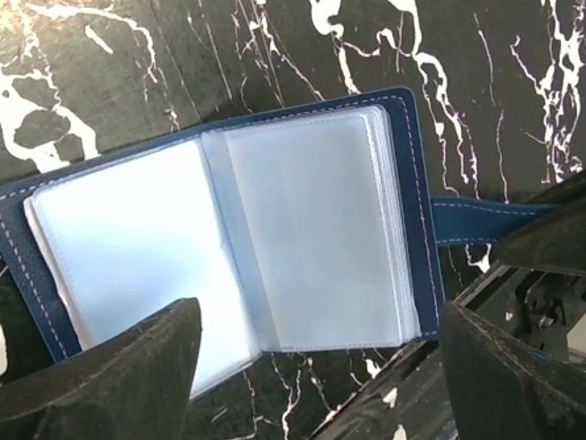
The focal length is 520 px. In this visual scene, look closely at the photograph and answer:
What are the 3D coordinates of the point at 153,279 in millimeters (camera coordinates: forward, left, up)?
(190, 51, -22)

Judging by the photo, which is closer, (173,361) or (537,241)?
(173,361)

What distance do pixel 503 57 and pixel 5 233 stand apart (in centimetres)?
27.6

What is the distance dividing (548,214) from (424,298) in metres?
0.056

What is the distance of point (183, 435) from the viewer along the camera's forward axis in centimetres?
21.5

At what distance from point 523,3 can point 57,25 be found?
26.4cm

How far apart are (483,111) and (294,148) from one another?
166mm

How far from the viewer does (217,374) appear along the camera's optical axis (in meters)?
0.212

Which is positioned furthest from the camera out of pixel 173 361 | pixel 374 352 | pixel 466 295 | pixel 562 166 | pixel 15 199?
pixel 562 166

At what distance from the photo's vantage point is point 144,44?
0.189 m

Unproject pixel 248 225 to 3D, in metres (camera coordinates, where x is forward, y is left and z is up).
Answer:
(0.202, 0.017, -0.003)

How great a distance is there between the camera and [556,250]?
17.1cm

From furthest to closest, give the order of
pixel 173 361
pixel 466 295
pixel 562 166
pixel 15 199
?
pixel 562 166, pixel 466 295, pixel 15 199, pixel 173 361

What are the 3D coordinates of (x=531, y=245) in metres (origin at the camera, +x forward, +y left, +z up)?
(0.172, -0.082, -0.009)

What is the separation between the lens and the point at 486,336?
10.7cm

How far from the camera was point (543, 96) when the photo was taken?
1.101ft

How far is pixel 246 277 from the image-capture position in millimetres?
210

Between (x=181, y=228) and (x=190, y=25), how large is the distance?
7.5 cm

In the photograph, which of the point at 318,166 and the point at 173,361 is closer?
the point at 173,361

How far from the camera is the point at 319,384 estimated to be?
0.255 meters

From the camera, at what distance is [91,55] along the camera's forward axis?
0.180 meters

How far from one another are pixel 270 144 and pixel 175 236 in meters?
0.049
